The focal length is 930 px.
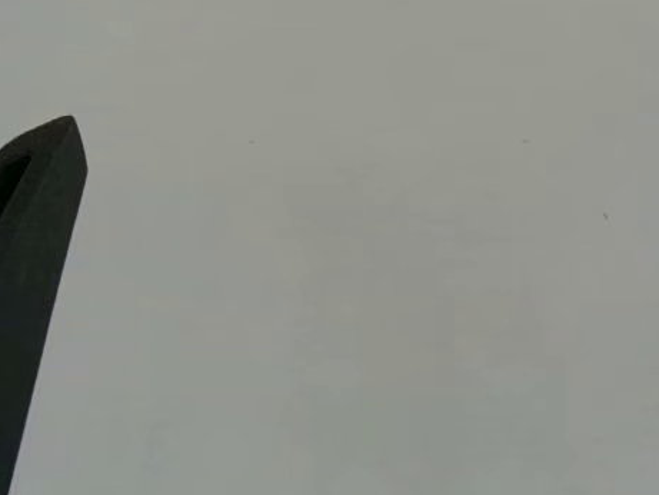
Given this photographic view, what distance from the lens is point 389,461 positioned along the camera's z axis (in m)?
0.318

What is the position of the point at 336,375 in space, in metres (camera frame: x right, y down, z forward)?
(0.003, 0.046, 0.344)

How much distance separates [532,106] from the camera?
16.80 inches

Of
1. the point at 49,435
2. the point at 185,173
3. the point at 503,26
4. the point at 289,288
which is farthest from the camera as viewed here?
the point at 503,26

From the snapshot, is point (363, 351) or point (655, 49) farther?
point (655, 49)

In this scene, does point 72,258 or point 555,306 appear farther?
point 72,258

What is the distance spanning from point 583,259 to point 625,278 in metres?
0.018

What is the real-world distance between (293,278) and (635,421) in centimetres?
14.2

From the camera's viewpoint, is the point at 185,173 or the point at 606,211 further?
the point at 185,173

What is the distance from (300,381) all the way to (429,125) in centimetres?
14.6

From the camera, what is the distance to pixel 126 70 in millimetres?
484

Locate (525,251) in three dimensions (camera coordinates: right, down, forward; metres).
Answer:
(0.079, 0.001, 0.370)

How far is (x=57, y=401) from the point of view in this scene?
1.156ft

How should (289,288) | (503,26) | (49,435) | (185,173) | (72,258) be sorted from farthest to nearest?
1. (503,26)
2. (185,173)
3. (72,258)
4. (289,288)
5. (49,435)

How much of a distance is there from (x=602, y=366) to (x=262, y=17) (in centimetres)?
27.6

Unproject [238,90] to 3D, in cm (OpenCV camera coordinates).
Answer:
(-4.5, -7.9, 46.2)

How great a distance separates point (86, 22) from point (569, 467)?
361 mm

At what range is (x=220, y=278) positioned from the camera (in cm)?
38.2

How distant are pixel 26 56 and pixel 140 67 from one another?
0.225ft

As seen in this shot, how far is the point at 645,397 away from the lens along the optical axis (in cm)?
32.1

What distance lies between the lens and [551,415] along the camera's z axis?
0.321m

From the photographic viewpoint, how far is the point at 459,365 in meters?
0.340

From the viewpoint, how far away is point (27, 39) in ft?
1.685
